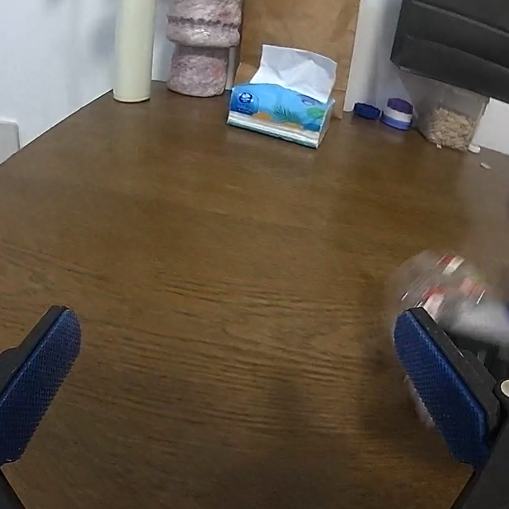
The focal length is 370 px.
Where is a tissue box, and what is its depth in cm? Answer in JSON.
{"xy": [270, 109], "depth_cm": 49.5}
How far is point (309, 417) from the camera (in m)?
0.177
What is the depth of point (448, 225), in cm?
37.6
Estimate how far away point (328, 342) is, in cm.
22.5
